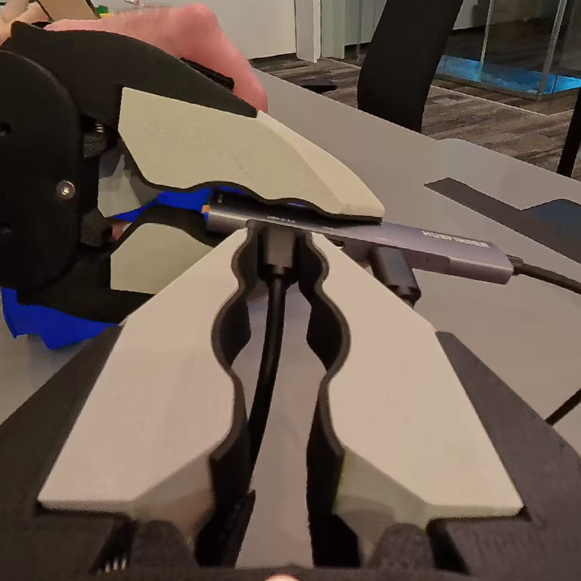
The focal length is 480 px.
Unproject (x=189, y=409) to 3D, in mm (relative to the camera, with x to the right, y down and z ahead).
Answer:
(-17, 19, 77)

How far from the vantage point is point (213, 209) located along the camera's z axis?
15.2 cm

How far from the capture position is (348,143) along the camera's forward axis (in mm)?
854

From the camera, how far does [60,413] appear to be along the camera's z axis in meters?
0.075

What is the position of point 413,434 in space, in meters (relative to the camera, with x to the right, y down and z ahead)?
(0.019, 0.022, 0.074)

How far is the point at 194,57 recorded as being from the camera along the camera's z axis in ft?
0.573

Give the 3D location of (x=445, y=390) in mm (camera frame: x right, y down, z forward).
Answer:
(26, 17, 82)

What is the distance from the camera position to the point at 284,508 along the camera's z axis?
0.292m

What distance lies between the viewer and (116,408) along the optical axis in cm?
7.6

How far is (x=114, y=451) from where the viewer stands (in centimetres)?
7.0

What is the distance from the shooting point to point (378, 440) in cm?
7.3

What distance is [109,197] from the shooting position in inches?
6.63
